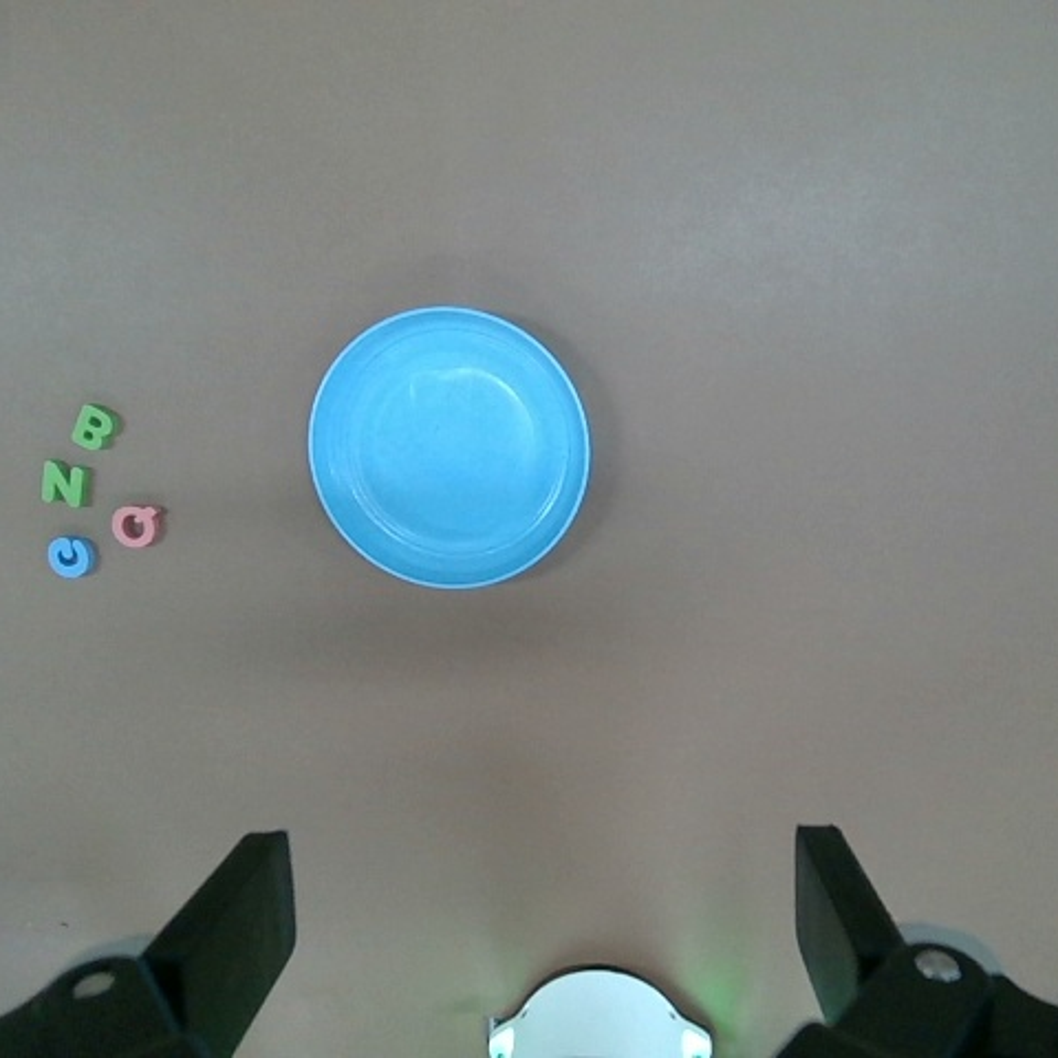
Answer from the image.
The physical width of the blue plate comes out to 7.8 inches.
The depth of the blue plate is 24.2 inches.
